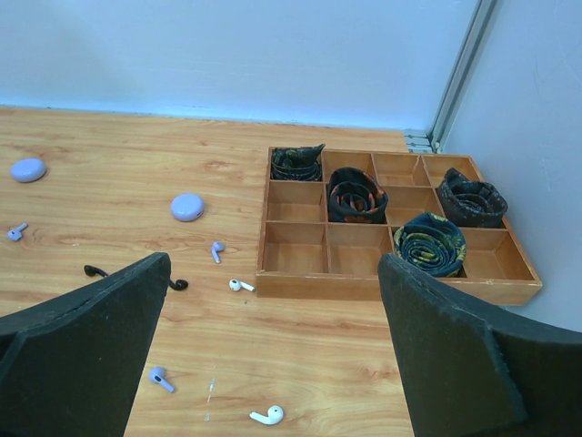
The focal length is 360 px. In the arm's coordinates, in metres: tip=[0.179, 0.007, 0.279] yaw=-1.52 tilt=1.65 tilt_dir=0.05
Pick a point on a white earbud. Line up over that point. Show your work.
White earbud: pixel (275, 413)
Going straight down, the gripper lands at: (269, 434)
Offset right in the image: about 0.006 m
Offset up in the image: about 0.017 m
Image right, in the arm's axes = (cos(yaw), sin(yaw)) = (cos(-1.52), sin(-1.52)) = (0.051, -0.999)
Image up, in the arm's axes = (-sin(yaw), cos(yaw)) = (0.999, 0.051)
Move = offset right * image right + offset up * image up = 0.006 * (0.051, -0.999) + 0.017 * (0.999, 0.051) = (0.017, -0.005) m
Goal = tip + move = (0.179, 0.007) + (0.017, -0.005) = (0.196, 0.002) m
Length of the move = sqrt(0.017^2 + (-0.005)^2) = 0.018 m
Already lined up (within 0.02 m)? 0.018 < 0.02, so yes
